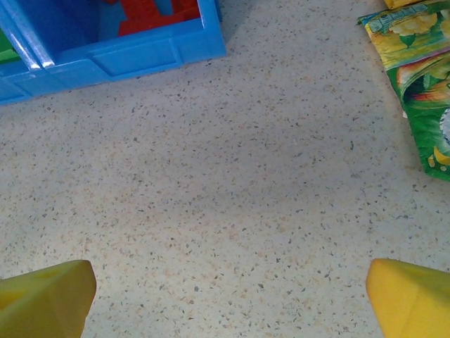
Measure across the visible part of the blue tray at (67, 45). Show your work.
Actual size ~ 16.9 cm
Opposite edges: (17, 52), (225, 52)
Size in pixels = 225 - 17 = 208 px
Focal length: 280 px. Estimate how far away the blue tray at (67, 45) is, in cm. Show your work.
Distance from the camera = focal length * actual size / size in pixels = 280 * 16.9 / 208 = 22.8 cm
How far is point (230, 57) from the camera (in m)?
0.266
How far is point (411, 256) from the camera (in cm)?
19.4
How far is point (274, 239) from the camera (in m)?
0.214
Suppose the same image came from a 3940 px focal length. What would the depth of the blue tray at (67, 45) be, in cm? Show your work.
Distance from the camera = focal length * actual size / size in pixels = 3940 * 16.9 / 208 = 320.1 cm
